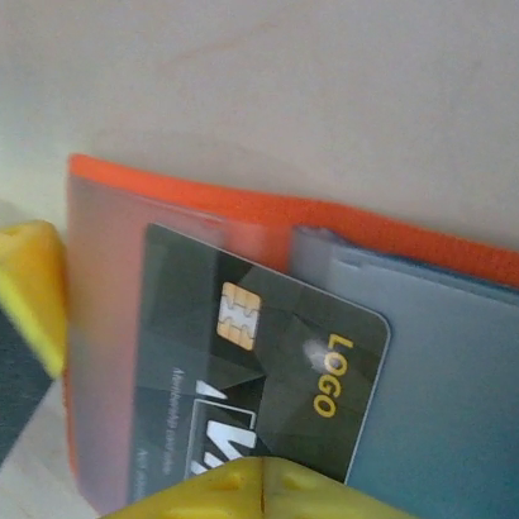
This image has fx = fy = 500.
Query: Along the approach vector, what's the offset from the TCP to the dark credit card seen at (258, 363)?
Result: 1.4 cm
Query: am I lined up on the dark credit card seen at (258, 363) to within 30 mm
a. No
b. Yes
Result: b. Yes
